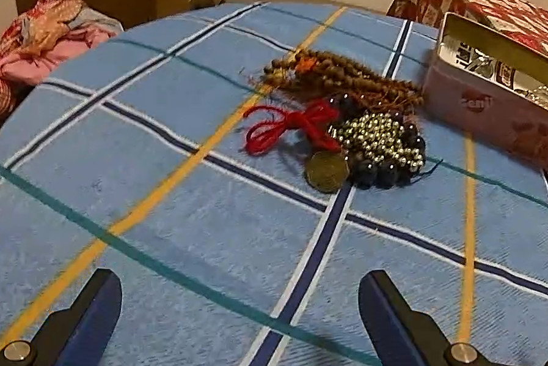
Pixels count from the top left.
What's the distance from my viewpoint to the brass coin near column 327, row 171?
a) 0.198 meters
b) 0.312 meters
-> a) 0.198 meters
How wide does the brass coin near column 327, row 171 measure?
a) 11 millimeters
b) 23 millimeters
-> b) 23 millimeters
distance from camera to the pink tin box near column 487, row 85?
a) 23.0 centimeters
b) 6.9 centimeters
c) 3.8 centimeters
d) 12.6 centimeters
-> a) 23.0 centimeters
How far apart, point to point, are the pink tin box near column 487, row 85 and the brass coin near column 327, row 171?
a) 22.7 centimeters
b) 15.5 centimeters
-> b) 15.5 centimeters
